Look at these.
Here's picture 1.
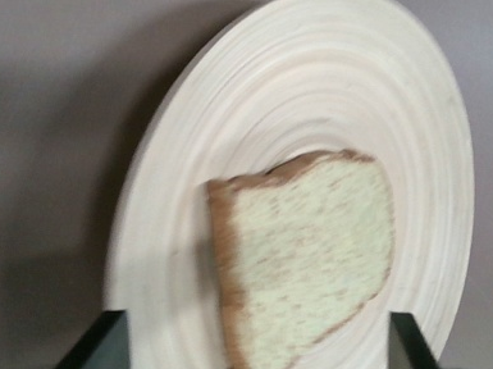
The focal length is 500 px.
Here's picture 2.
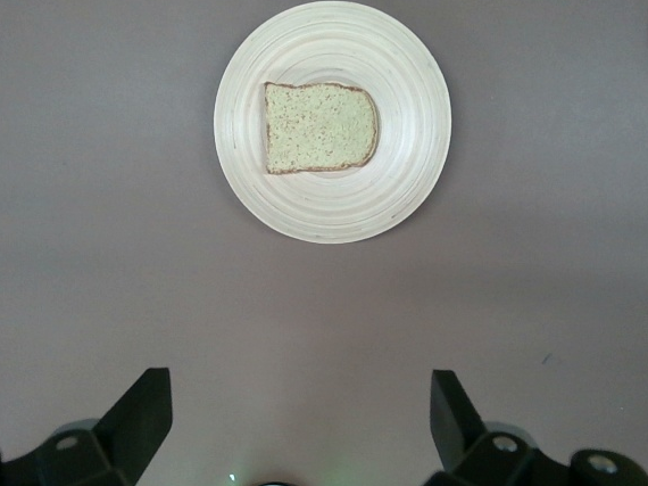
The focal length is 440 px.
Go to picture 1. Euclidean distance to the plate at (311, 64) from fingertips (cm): 16.9
